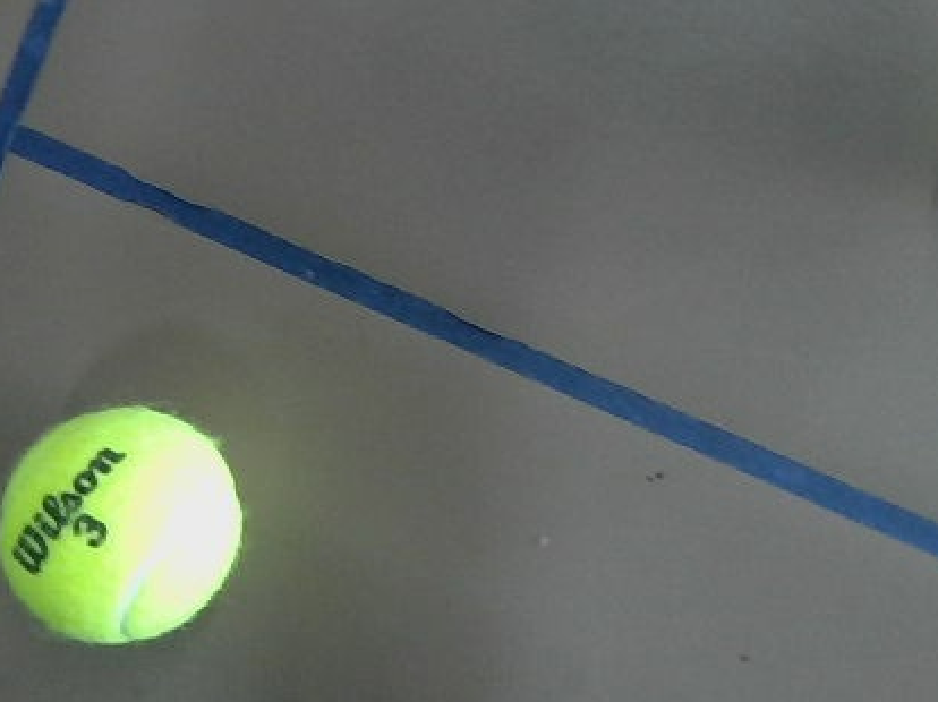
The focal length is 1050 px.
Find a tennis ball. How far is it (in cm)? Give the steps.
Pixel: (118, 531)
Endpoints: (93, 412), (143, 637)
Size in pixels = sqrt((143 - 93)**2 + (637 - 412)**2) = 230 px
Physical size ~ 6.6 cm
Distance = focal length * physical size / size in pixels = 1050 * 6.6 / 230 = 30.1 cm
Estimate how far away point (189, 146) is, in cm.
34.5
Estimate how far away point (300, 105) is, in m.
0.34
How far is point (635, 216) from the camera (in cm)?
33.7
